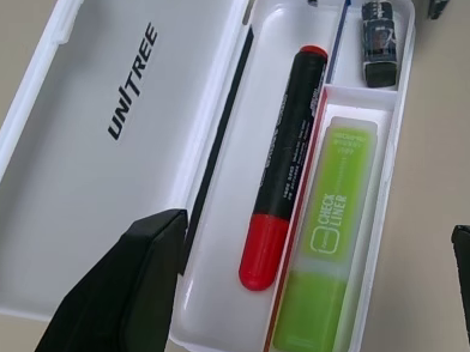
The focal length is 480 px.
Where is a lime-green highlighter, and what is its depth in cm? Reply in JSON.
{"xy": [321, 262], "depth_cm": 20.6}
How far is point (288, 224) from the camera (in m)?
0.22
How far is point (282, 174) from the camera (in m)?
0.22
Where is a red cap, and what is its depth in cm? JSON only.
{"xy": [266, 238], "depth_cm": 21.3}
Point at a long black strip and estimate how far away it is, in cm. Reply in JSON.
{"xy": [249, 35], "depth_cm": 25.7}
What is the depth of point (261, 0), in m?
0.26
